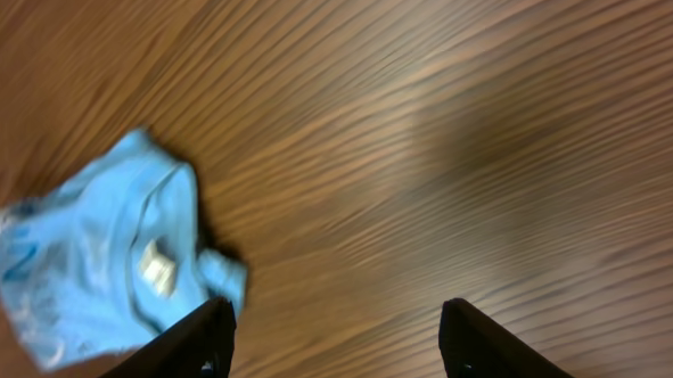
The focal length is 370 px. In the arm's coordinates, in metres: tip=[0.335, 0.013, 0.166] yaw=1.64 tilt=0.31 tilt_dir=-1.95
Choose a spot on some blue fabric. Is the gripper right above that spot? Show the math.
Blue fabric: at (70, 238)
Where the gripper would land: (407, 160)
Gap right in the picture ~ -0.272 m
Gap up in the picture ~ -0.077 m
Picture right, in the arm's axes = (cos(yaw), sin(yaw)) = (cos(1.64), sin(1.64)) = (-0.069, 0.998)
Picture up, in the arm's axes = (-sin(yaw), cos(yaw)) = (-0.998, -0.069)
Move = gap right * picture right + gap up * picture up = -0.272 * (-0.069, 0.998) + (-0.077) * (-0.998, -0.069) = (0.096, -0.266) m
Goal = tip + move = (0.335, 0.013) + (0.096, -0.266) = (0.431, -0.253) m
Distance to move = sqrt(0.096**2 + (-0.266)**2) = 0.283 m
Lined up (within 0.02 m)? 0.283 >= 0.02, so no
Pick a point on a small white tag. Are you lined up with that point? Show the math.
Small white tag: at (155, 263)
Where the gripper would land: (407, 160)
Gap right in the picture ~ -0.183 m
Gap up in the picture ~ -0.086 m
Picture right, in the arm's axes = (cos(yaw), sin(yaw)) = (cos(1.64), sin(1.64)) = (-0.069, 0.998)
Picture up, in the arm's axes = (-sin(yaw), cos(yaw)) = (-0.998, -0.069)
Move = gap right * picture right + gap up * picture up = -0.183 * (-0.069, 0.998) + (-0.086) * (-0.998, -0.069) = (0.098, -0.177) m
Goal = tip + move = (0.335, 0.013) + (0.098, -0.177) = (0.433, -0.164) m
Distance to move = sqrt(0.098**2 + (-0.177)**2) = 0.202 m
Lined up (within 0.02 m)? 0.202 >= 0.02, so no
